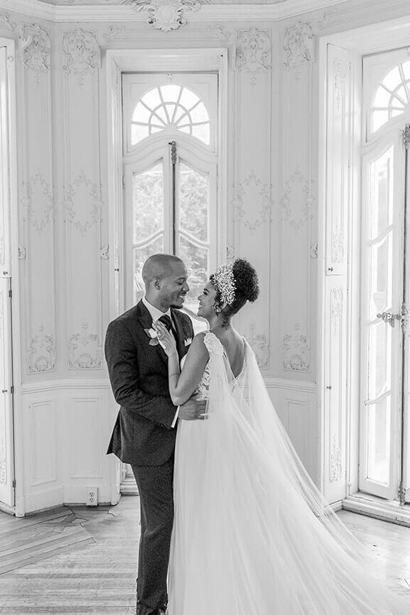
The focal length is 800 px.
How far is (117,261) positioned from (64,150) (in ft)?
2.77

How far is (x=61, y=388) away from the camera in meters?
5.59

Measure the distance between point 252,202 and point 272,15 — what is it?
4.19ft

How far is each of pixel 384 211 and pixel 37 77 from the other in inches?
100

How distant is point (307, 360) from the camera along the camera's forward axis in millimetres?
5456

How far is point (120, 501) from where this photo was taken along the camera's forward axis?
18.7 feet

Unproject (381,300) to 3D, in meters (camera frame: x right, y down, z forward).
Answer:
(1.23, -0.05, 5.58)

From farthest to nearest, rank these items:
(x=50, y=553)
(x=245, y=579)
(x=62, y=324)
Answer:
(x=62, y=324)
(x=50, y=553)
(x=245, y=579)

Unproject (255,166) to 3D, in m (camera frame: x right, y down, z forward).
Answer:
(0.35, -0.97, 5.52)

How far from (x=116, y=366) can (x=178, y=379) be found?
0.28m

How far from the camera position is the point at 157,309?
3.55 meters

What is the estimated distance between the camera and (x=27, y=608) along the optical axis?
3938 mm

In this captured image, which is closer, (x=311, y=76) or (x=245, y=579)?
(x=245, y=579)

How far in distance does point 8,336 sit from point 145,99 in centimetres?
197

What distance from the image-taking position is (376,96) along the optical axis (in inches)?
218

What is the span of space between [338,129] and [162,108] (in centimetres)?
128

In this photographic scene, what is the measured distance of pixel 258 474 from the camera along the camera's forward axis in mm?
3248

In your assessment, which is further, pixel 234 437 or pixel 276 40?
pixel 276 40

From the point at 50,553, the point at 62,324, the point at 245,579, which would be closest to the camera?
the point at 245,579

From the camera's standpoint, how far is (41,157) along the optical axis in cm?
543

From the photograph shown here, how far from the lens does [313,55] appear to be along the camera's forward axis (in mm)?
5346

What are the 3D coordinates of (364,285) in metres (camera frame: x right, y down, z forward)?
(1.13, -0.15, 5.66)

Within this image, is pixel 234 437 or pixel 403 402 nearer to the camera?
pixel 234 437
